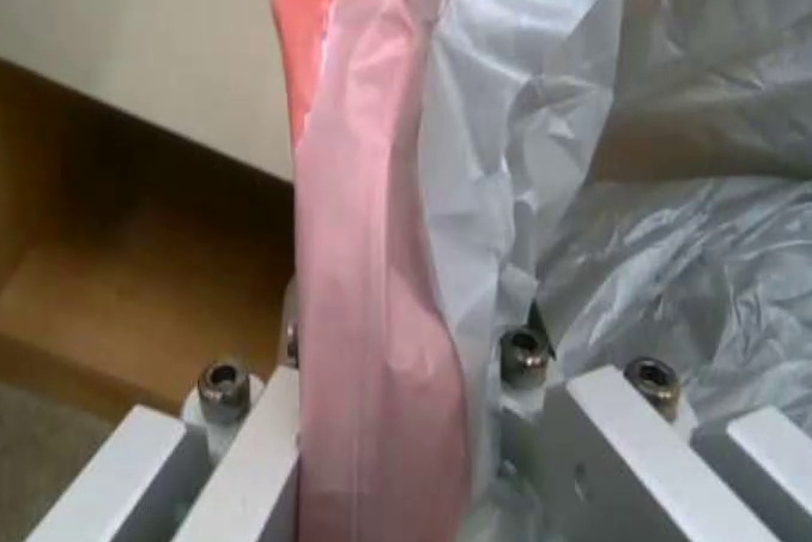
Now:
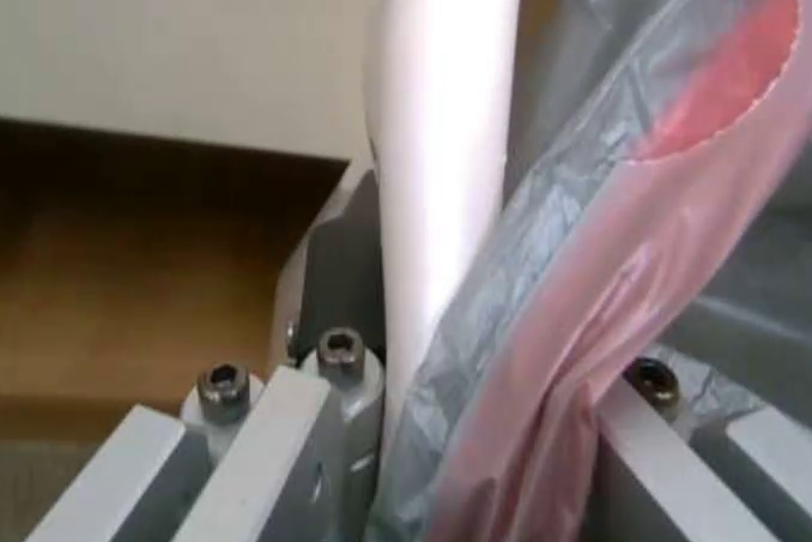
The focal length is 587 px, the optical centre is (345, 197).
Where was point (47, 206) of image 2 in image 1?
[144, 205]
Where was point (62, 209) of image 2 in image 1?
[157, 212]
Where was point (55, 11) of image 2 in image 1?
[215, 43]
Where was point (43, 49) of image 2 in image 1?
[197, 72]
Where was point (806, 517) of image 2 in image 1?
on the gripper
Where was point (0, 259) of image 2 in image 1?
[98, 241]
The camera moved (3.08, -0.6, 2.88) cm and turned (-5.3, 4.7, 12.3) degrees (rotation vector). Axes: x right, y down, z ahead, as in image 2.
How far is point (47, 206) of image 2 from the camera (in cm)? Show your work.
Match in image 1: (144, 205)
Lens distortion: small
Corrected for the turn = (144, 205) rotated by (5.3, -4.7, -12.3) degrees = (90, 200)
Shift in x = 90 - 47 = 43 px
Pixels from centre = 90 - 345 = -255 px
Depth = (focal length * move right - pixels from centre * move ahead) / shift = (587 * 3.08 - (-255) * 2.88) / 43 = (1807.96 - (-734.4)) / 43 = 2542.36 / 43 = 59.1 cm
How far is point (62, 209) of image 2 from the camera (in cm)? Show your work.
Match in image 1: (157, 212)
Lens distortion: small
Corrected for the turn = (157, 212) rotated by (5.3, -4.7, -12.3) degrees = (105, 204)
Shift in x = 105 - 62 = 43 px
Pixels from centre = 105 - 345 = -240 px
Depth = (focal length * move right - pixels from centre * move ahead) / shift = (587 * 3.08 - (-240) * 2.88) / 43 = (1807.96 - (-691.2)) / 43 = 2499.16 / 43 = 58.1 cm
